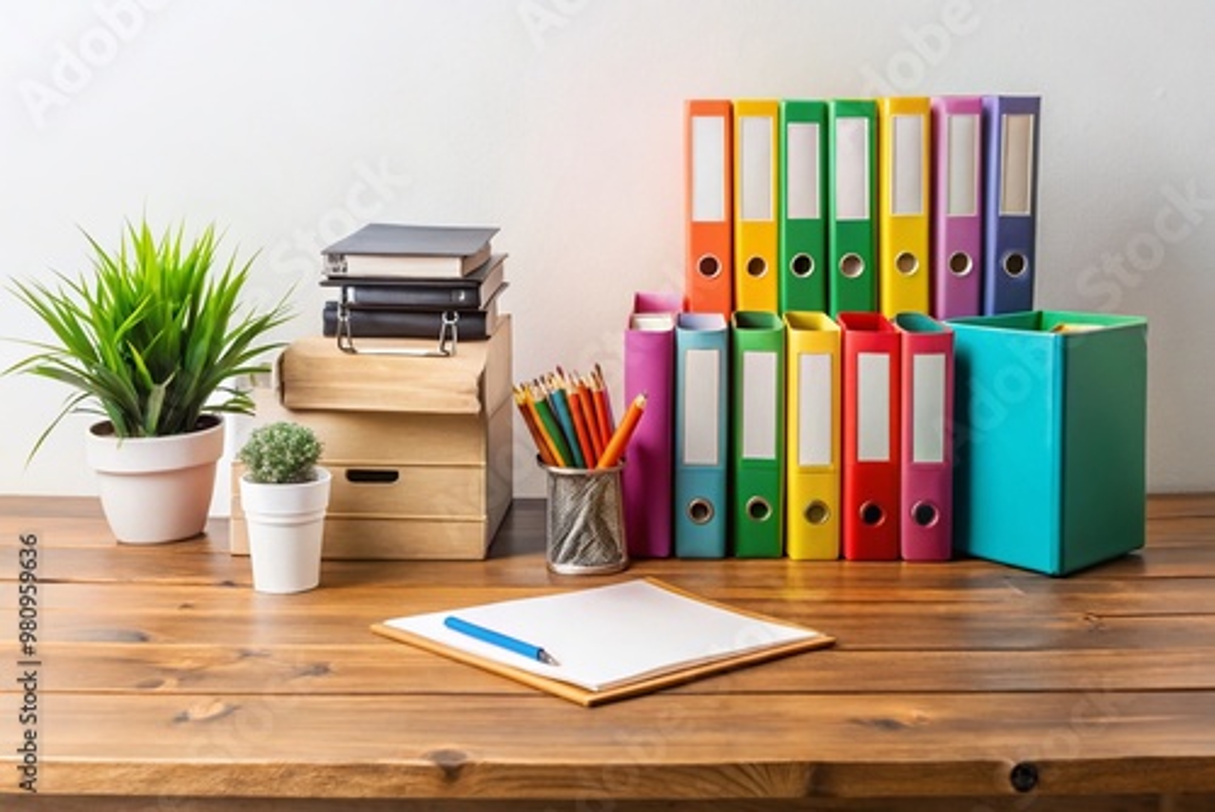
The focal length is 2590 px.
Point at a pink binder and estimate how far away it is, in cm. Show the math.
Pixel: (652, 426)
Edge pixels: (647, 557), (652, 292)
Span in pixels = sqrt((652 - 647)**2 + (557 - 292)**2) = 265 px
True span ~ 30.6 cm
Depth = focal length * true span / span in pixels = 2590 * 30.6 / 265 = 299.1 cm
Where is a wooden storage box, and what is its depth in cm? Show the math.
Pixel: (402, 446)
Edge pixels: (258, 407), (511, 477)
Span in pixels = sqrt((511 - 258)**2 + (477 - 407)**2) = 263 px
True span ~ 30.1 cm
Depth = focal length * true span / span in pixels = 2590 * 30.1 / 263 = 296.4 cm
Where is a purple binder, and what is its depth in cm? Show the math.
Pixel: (958, 207)
Edge pixels: (956, 314), (961, 96)
Span in pixels = sqrt((961 - 956)**2 + (314 - 96)**2) = 218 px
True span ~ 25.8 cm
Depth = focal length * true span / span in pixels = 2590 * 25.8 / 218 = 306.5 cm
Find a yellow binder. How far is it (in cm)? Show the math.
Pixel: (812, 436)
Edge pixels: (812, 312), (812, 557)
Span in pixels = 557 - 312 = 245 px
True span ~ 28.1 cm
Depth = focal length * true span / span in pixels = 2590 * 28.1 / 245 = 297.1 cm
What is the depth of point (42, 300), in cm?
330.7
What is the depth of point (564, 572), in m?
2.925
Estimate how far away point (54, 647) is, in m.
2.665
